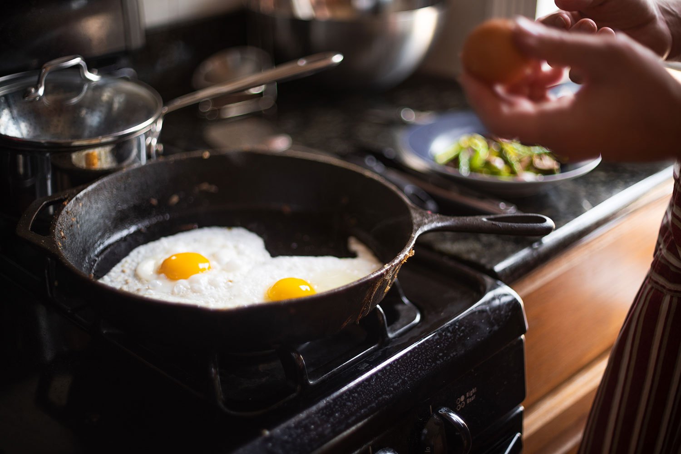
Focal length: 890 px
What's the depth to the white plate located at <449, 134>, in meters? Looks like 1.080 m.
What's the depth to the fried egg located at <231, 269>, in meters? Looks like 0.761 m.
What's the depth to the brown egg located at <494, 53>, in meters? Looks like 0.652 m.
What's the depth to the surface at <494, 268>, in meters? Looks like 0.813 m.
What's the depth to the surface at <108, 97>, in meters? Looks like 0.842 m.
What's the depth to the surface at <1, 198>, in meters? Looks like 0.803 m.
